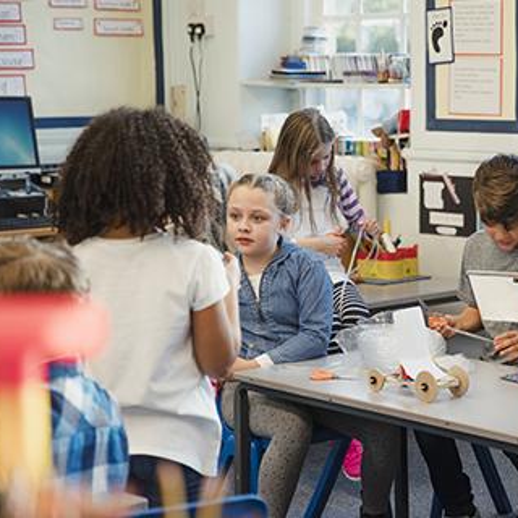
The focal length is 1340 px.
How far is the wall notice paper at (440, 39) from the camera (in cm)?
539.5
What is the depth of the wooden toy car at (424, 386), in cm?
300.0
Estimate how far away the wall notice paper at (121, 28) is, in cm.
657.4
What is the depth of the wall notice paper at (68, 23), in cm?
637.9
